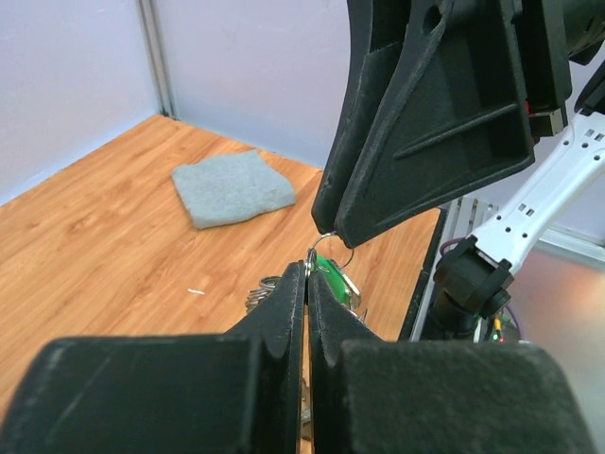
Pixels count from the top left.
camera to the surface at <111, 123> distance pls Answer: 81.4 centimeters
camera to the cloth @ <232, 187> distance pls Answer: 69.4 centimeters
camera to the surface at <77, 265> distance pls Answer: 56.8 centimeters
camera to the surface at <346, 334> distance pls Answer: 8.1 centimeters
camera to the surface at <18, 182> distance pls Answer: 67.3 centimeters
camera to the surface at <18, 358> distance pls Answer: 46.0 centimeters
What's the z-distance of the surface at <341, 22> from the camera? Answer: 64.5 centimeters
